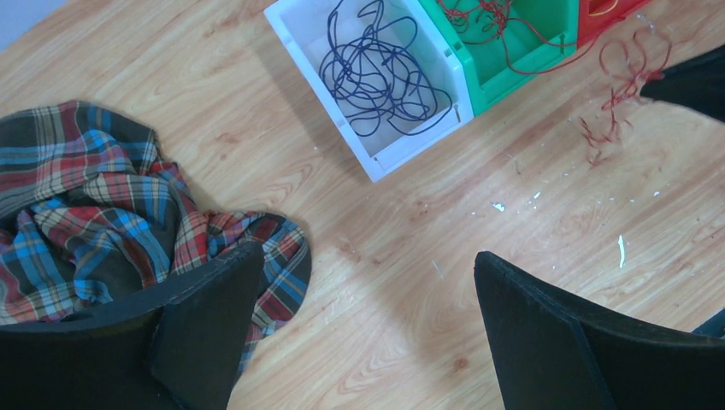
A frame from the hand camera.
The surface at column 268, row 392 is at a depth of 401 millimeters.
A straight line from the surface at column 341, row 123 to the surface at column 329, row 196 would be 101 millimeters long.
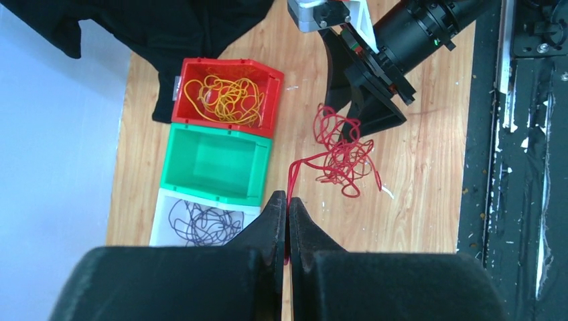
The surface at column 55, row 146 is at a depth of 543 millimeters.
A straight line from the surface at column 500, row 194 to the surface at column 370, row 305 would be 499 millimeters long.
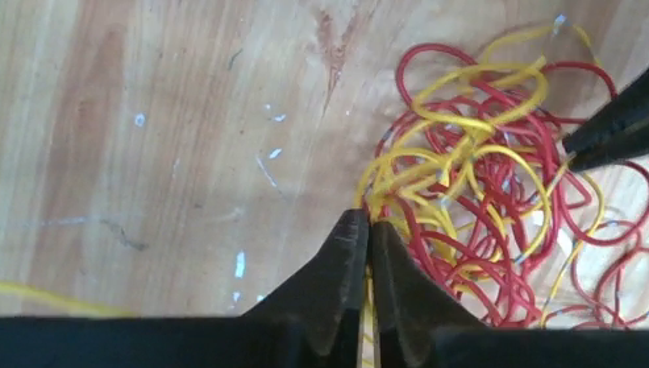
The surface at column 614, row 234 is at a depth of 192 millimeters.
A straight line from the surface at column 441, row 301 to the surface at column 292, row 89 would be 96 millimeters long.
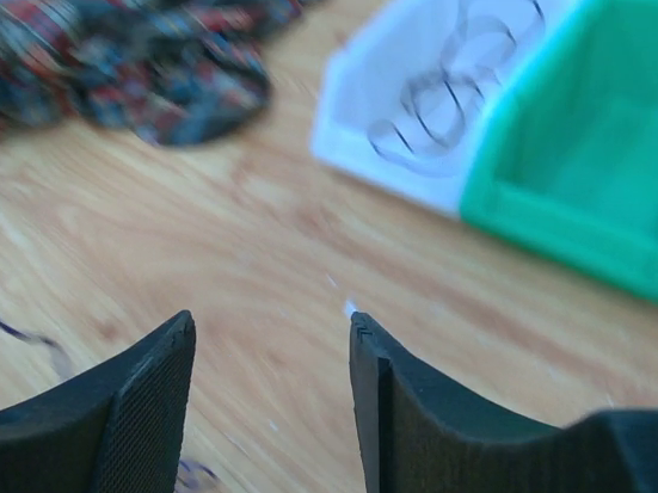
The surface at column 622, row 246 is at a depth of 278 millimeters.
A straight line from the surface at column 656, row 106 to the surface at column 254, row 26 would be 348 millimeters long.
